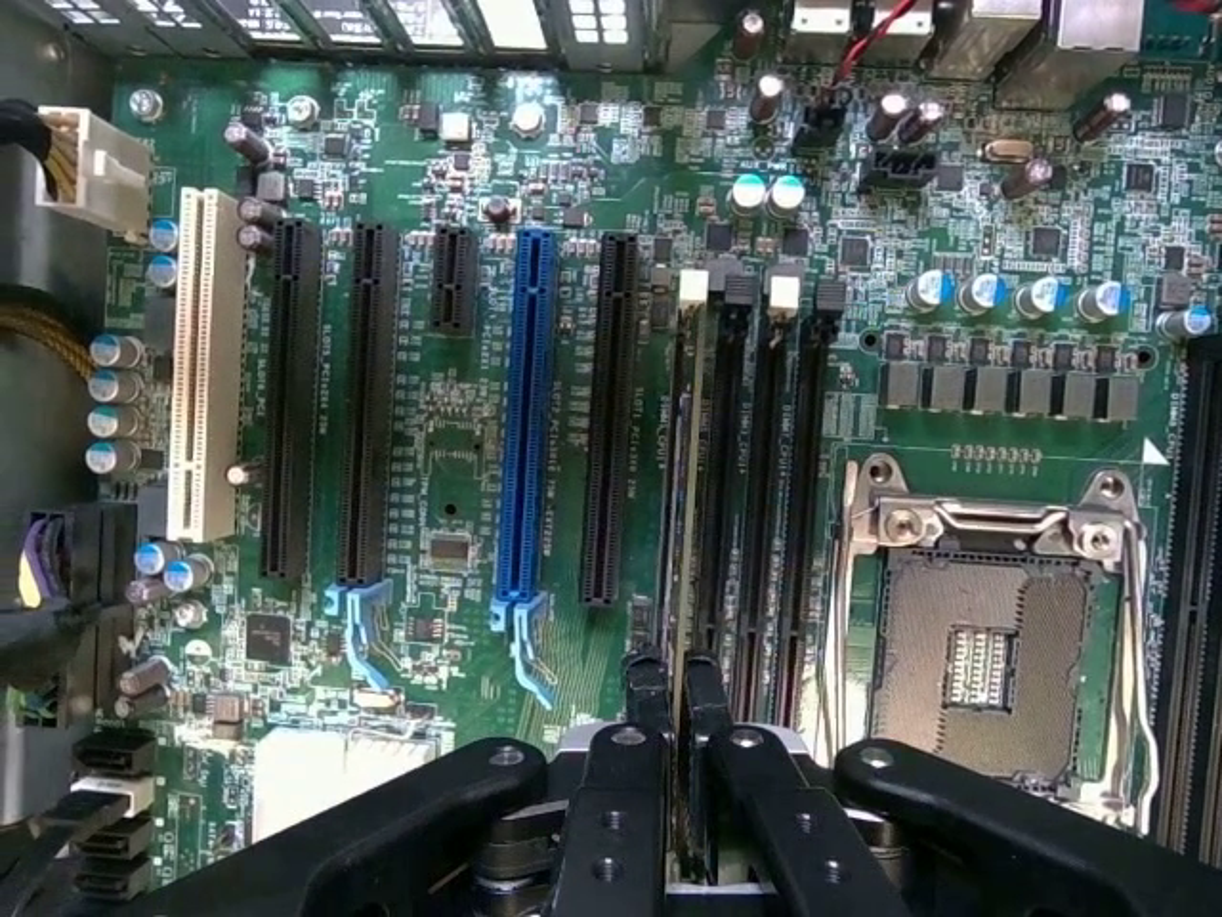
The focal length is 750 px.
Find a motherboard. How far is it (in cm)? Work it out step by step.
Location: (541, 373)
Opposite edges: (112, 473), (1183, 417)
Apparent size = √((1183 − 112)² + (473 − 417)²) = 1072 px
True size ≈ 27.7 cm
Distance from the camera = focal length × true size ÷ apparent size = 750 × 27.7 ÷ 1072 = 19.4 cm
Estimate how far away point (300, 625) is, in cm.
20.0
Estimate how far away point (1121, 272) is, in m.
0.184
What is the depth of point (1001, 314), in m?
0.186
